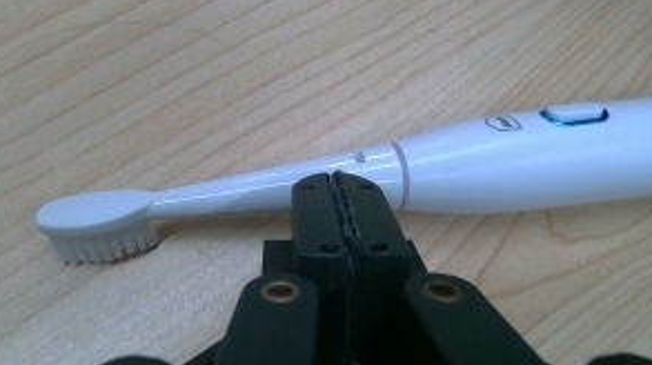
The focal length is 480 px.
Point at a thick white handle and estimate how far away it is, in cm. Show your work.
Location: (570, 154)
Opposite edges: (573, 106), (583, 204)
Size in pixels = sqrt((583 - 573)^2 + (204 - 106)^2) = 99 px
True size ≈ 2.3 cm
Depth = focal length * true size / size in pixels = 480 * 2.3 / 99 = 11.2 cm
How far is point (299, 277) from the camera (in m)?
0.075
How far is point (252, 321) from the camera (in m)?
0.065
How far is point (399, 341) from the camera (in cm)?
7.4
